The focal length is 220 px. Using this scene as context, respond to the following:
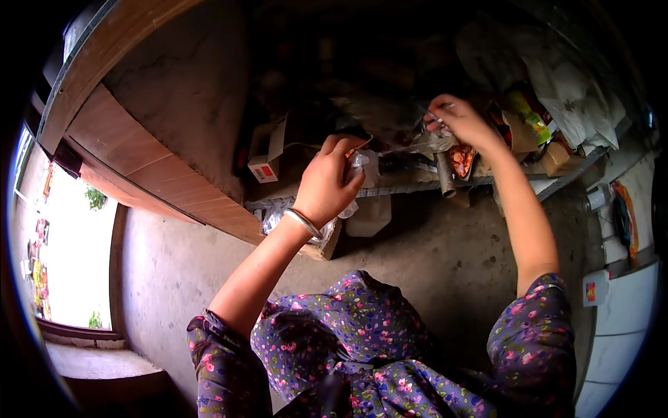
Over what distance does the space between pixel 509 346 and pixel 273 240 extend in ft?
1.166

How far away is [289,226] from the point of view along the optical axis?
10.70 inches

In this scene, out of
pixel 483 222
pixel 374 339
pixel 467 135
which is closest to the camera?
pixel 467 135

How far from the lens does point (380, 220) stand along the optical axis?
24.32 inches

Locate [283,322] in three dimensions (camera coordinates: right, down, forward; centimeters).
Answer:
(-13.9, 27.0, 44.1)

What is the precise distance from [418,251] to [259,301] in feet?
2.210

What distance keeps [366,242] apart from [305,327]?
43.0 centimetres

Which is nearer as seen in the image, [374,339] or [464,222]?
[374,339]

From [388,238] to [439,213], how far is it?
247mm

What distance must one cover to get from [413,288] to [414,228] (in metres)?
0.238

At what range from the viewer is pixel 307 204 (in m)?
0.282

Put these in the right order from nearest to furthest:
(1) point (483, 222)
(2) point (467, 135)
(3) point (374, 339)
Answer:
(2) point (467, 135), (3) point (374, 339), (1) point (483, 222)

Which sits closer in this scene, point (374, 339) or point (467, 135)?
point (467, 135)

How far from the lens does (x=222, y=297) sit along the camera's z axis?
25.2 centimetres

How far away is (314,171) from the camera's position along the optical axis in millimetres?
290

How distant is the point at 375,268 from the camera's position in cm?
78.3

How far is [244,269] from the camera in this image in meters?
0.269

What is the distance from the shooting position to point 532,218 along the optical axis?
0.228m

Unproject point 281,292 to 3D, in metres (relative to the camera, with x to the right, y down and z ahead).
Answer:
(-0.239, 0.334, 0.777)

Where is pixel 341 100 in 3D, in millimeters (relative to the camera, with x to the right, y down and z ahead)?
(-1, -208, 381)

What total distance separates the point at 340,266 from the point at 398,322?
42.4 centimetres

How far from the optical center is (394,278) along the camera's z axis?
766 mm
